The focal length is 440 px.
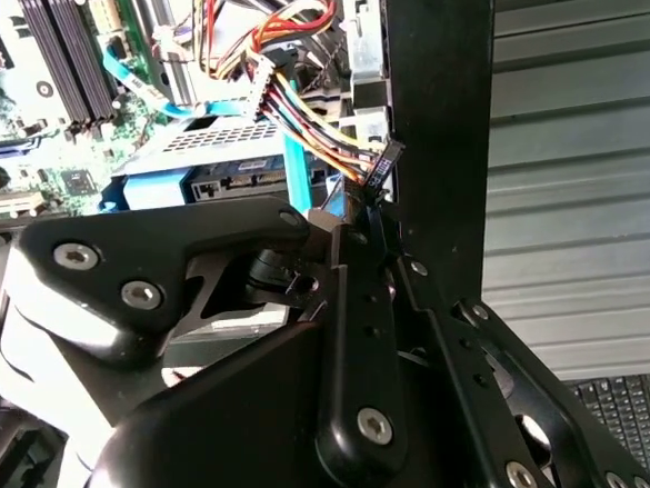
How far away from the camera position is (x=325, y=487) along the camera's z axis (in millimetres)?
61

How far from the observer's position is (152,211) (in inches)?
3.66

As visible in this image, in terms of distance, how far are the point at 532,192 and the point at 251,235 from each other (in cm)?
32.5

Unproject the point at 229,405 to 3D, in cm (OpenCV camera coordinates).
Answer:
(-1.4, 2.4, 6.5)

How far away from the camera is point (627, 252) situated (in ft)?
1.275

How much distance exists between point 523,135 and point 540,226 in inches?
3.42

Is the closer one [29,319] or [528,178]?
[29,319]

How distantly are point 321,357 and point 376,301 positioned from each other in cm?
2.1

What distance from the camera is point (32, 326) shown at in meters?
0.070

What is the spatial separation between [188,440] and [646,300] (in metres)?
0.485

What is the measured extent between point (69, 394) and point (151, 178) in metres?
0.151

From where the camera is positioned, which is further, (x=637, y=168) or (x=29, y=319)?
(x=637, y=168)

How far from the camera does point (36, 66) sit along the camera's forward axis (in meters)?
0.306

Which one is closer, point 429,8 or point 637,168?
point 429,8

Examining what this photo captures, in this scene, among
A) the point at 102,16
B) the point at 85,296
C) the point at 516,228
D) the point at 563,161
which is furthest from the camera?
the point at 516,228

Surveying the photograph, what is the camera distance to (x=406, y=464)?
0.070 metres

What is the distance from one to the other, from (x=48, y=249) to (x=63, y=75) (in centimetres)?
29.3

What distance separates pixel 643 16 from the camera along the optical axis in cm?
29.3

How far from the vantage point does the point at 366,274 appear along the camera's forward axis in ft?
0.350

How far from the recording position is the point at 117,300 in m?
0.070

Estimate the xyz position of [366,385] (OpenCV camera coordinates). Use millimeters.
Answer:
(7, 24, 73)

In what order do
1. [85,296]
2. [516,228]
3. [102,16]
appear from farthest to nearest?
1. [516,228]
2. [102,16]
3. [85,296]

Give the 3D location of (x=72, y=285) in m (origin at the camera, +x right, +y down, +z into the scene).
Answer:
(-0.039, 0.006, 0.068)
